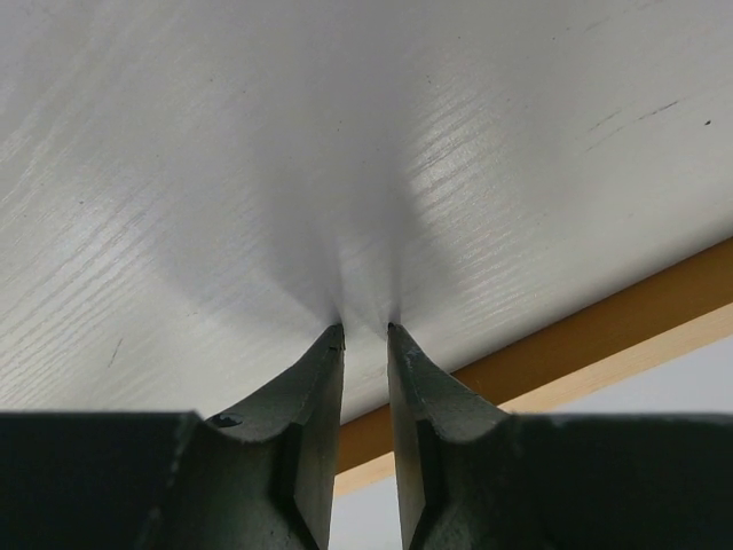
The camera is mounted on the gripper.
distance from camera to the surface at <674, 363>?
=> 6.6 inches
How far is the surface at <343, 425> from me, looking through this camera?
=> 7.2 inches
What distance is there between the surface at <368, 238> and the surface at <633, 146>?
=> 2.8 inches
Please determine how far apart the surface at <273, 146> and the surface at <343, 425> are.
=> 4.7 inches
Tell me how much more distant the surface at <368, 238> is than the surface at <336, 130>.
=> 0.8 inches
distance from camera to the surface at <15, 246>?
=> 4.8 inches
